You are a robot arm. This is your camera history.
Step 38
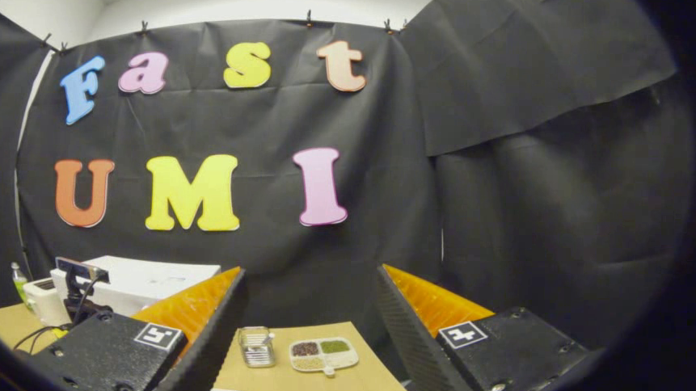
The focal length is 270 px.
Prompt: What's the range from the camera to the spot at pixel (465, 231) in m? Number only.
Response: 0.778

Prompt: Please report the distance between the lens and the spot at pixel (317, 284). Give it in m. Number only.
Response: 0.794

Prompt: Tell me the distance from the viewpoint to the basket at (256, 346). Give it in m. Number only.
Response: 0.475

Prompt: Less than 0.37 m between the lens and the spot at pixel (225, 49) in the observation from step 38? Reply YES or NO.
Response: NO

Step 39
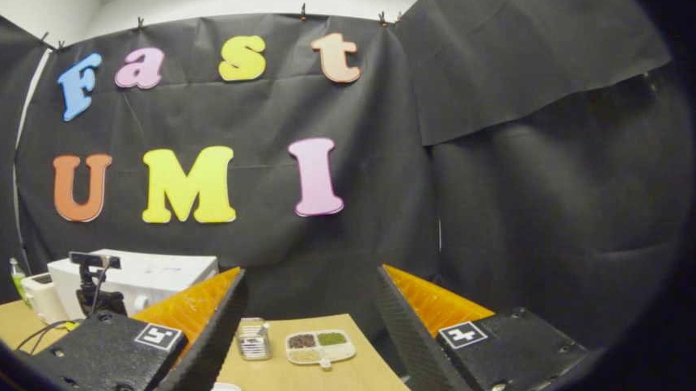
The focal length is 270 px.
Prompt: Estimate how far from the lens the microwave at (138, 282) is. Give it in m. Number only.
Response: 0.369

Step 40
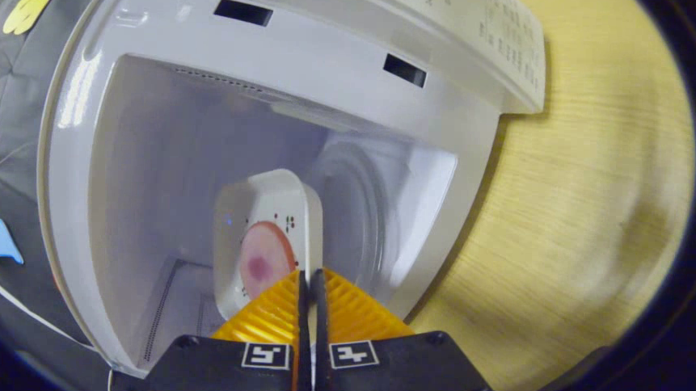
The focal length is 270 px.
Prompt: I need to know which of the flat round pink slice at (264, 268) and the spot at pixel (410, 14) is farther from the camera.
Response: flat round pink slice at (264, 268)

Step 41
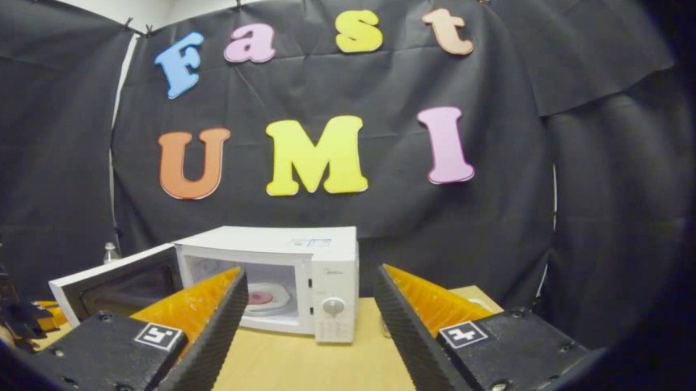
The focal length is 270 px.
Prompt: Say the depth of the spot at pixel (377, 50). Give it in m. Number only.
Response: 0.784

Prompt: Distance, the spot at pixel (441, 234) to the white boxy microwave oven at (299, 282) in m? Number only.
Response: 0.492

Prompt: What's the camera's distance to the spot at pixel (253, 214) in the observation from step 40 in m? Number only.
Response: 0.209

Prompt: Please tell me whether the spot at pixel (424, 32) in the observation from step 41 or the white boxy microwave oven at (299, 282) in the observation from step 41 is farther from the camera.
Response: spot at pixel (424, 32) in the observation from step 41

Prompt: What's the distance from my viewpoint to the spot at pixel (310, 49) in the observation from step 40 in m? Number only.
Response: 0.087

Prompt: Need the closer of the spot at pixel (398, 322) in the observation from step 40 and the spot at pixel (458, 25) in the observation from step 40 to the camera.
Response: spot at pixel (458, 25) in the observation from step 40

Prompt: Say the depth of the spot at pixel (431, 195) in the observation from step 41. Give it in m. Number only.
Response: 0.779

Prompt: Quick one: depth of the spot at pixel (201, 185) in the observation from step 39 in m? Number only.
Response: 0.726

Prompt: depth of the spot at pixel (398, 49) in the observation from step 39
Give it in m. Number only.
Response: 0.932

